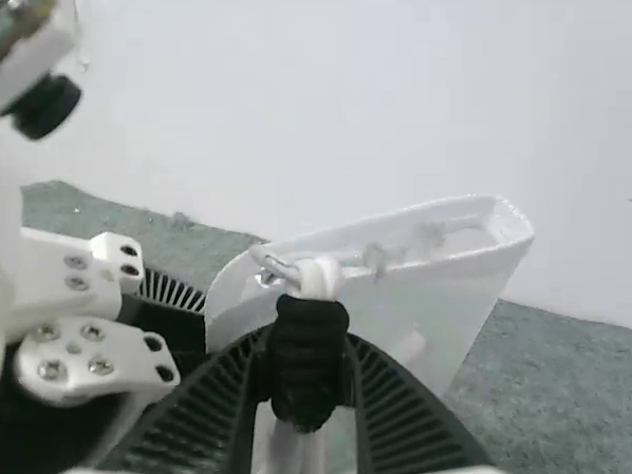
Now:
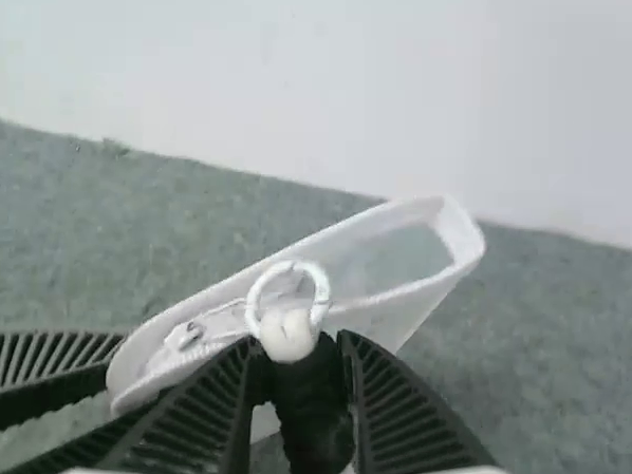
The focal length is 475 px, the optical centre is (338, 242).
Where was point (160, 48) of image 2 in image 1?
[238, 134]
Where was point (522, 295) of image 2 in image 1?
[579, 379]
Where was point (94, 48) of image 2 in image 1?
[181, 132]
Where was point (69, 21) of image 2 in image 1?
[163, 109]
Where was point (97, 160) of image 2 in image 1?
[166, 231]
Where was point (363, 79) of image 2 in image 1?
[417, 167]
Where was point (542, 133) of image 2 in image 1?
[593, 224]
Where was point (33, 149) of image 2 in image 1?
[110, 218]
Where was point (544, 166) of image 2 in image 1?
[596, 257]
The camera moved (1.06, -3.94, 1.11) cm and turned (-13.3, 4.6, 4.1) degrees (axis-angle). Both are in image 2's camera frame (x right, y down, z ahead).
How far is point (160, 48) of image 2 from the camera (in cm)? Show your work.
Same point in image 1: (238, 134)
Lens distortion: small
With the camera's turn undone = (238, 134) rotated by (13.3, -4.6, -4.1) degrees = (174, 15)
Shift in y = 15 − 48 = -33 px
Pixels from centre = 15 − 242 = -227 px
Depth = (focal length × move down − pixels from centre × move ahead) / shift = (475 × (-3.94) − (-227) × 1.11) / (-33) = (-1871.5 − (-251.97)) / (-33) = -1619.53 / (-33) = 49.1 cm
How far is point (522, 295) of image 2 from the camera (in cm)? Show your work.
Same point in image 1: (579, 379)
Lens distortion: small
With the camera's turn undone = (579, 379) rotated by (13.3, -4.6, -4.1) degrees = (530, 248)
Shift in y = 248 − 295 = -47 px
Pixels from centre = 248 − 242 = 6 px
Depth = (focal length × move down − pixels from centre × move ahead) / shift = (475 × (-3.94) − 6 × 1.11) / (-47) = (-1871.5 − 6.66) / (-47) = -1878.16 / (-47) = 40.0 cm
